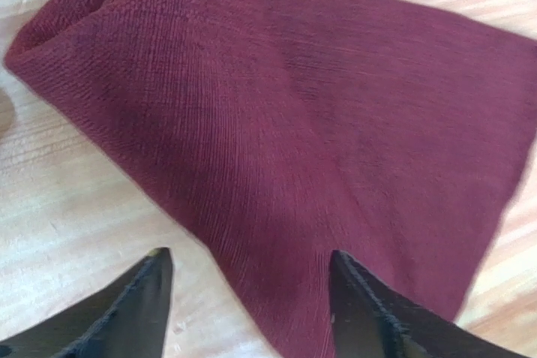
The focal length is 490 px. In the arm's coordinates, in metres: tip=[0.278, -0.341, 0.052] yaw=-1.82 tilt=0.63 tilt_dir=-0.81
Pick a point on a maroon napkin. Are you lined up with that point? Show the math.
Maroon napkin: at (307, 116)
Spot straight below the gripper: (228, 234)
Error right in the image ≈ 0.034 m
Error up in the image ≈ 0.037 m
Image right, in the arm's axes = (cos(yaw), sin(yaw)) = (cos(-1.82), sin(-1.82)) = (-0.247, -0.969)
Image up, in the arm's axes = (-sin(yaw), cos(yaw)) = (0.969, -0.247)
Move = error right * image right + error up * image up = 0.034 * (-0.247, -0.969) + 0.037 * (0.969, -0.247) = (0.027, -0.042) m
New position = tip + move = (0.278, -0.341) + (0.027, -0.042) = (0.305, -0.383) m
Distance to move = sqrt(0.027^2 + (-0.042)^2) = 0.050 m
Lined up (within 0.02 m)? 0.050 >= 0.02, so no
